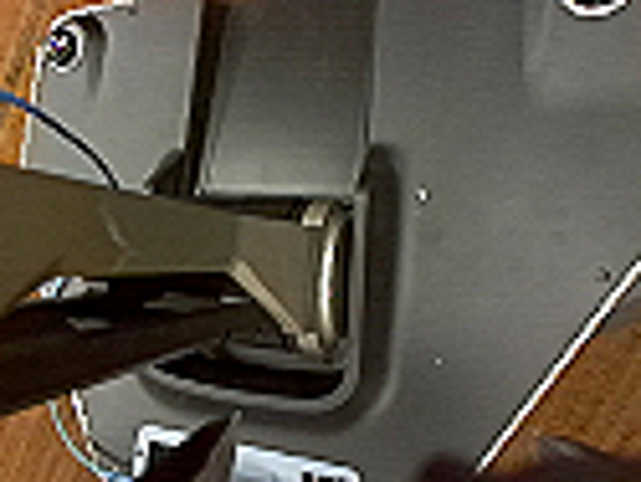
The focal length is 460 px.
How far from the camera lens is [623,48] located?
0.358 meters

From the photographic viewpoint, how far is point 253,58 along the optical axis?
0.490 m

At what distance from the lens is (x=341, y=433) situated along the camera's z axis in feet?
1.274

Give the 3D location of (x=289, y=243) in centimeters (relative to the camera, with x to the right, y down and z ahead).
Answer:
(-2.2, 0.2, 32.6)

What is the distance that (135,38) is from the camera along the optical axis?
495mm

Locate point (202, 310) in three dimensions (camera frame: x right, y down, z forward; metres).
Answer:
(-0.075, 0.044, 0.291)

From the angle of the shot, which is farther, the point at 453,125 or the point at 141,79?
the point at 141,79

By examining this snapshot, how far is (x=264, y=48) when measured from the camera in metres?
0.489

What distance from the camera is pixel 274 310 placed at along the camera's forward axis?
0.322 m

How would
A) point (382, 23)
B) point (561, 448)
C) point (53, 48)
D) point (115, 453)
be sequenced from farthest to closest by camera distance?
point (53, 48)
point (115, 453)
point (382, 23)
point (561, 448)

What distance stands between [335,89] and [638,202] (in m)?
0.272

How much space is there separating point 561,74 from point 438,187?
0.424 feet

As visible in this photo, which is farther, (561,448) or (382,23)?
(382,23)

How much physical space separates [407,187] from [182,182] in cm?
22.2

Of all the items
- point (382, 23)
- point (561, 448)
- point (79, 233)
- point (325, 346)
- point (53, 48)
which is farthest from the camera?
point (53, 48)

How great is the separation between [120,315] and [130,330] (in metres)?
0.018

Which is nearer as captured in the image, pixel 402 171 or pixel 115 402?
pixel 402 171

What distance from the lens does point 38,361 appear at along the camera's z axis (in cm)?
20.0

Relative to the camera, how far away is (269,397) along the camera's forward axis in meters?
0.372

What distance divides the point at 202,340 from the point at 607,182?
0.318m

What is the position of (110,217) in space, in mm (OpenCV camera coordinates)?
(-81, -9, 177)

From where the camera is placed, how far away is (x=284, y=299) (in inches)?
12.72

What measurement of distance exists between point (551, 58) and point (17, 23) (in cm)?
95.7
